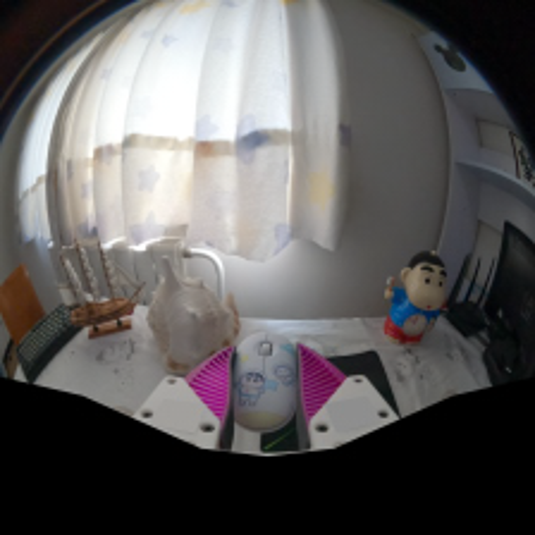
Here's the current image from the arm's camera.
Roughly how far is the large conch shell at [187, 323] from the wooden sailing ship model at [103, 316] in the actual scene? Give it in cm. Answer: approx. 23.9 centimetres
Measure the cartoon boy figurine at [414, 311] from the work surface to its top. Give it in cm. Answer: approx. 21.4 centimetres
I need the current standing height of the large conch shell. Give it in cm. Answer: approx. 14.6 centimetres
